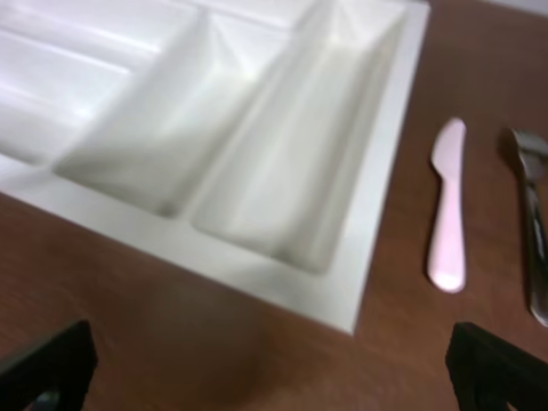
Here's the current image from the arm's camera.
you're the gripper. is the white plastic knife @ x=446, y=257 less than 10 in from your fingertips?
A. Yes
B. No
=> A
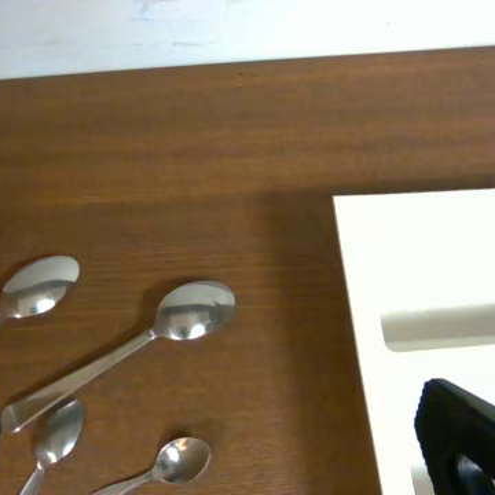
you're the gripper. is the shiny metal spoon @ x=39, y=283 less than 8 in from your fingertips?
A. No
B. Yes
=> A
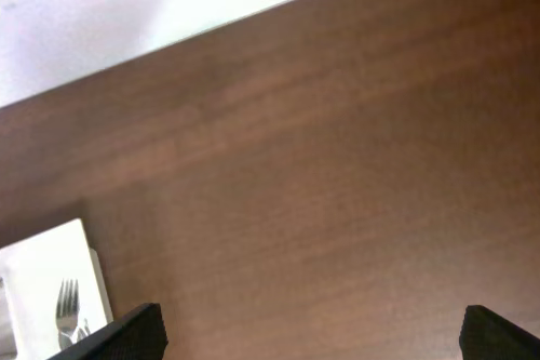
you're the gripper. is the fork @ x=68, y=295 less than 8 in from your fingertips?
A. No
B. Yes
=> A
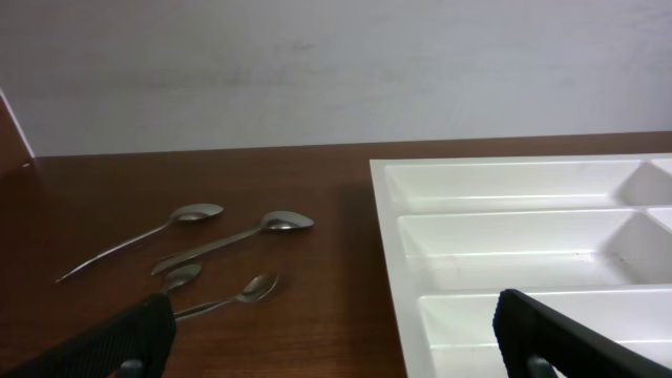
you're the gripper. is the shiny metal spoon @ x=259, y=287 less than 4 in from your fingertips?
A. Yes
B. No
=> B
